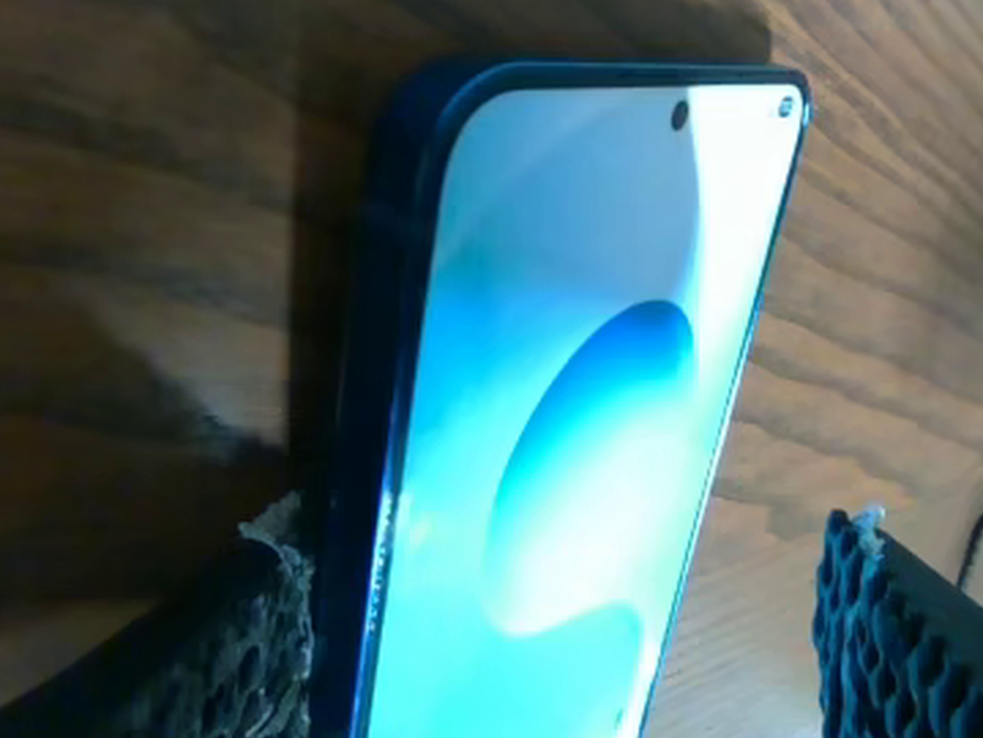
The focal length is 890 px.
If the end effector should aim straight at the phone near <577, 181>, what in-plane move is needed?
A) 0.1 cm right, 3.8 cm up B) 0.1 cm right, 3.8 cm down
A

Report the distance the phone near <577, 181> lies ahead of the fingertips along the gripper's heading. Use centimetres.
1.7 cm

